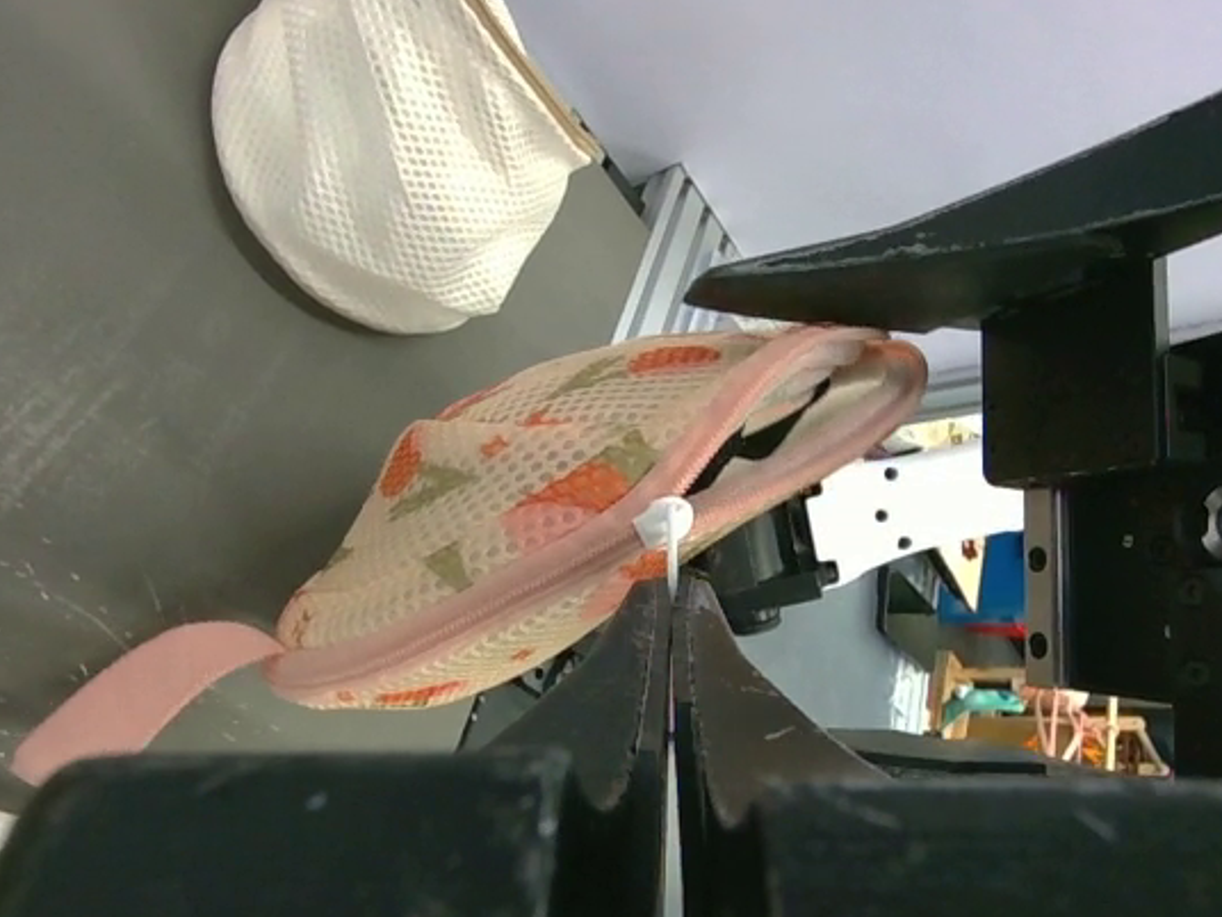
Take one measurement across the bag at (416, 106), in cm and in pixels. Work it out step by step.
Actual size ≈ 13.7 cm
Endpoints: (247, 217), (518, 40)
Size in pixels = sqrt((518 - 247)^2 + (217 - 40)^2) = 324 px
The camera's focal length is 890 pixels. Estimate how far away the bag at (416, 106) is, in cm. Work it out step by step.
Depth = focal length * actual size / size in pixels = 890 * 13.7 / 324 = 37.6 cm
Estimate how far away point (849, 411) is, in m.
0.18
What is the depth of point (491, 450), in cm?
18.2
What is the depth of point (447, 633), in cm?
17.1
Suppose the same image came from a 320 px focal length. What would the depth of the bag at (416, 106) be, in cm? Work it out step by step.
Depth = focal length * actual size / size in pixels = 320 * 13.7 / 324 = 13.5 cm
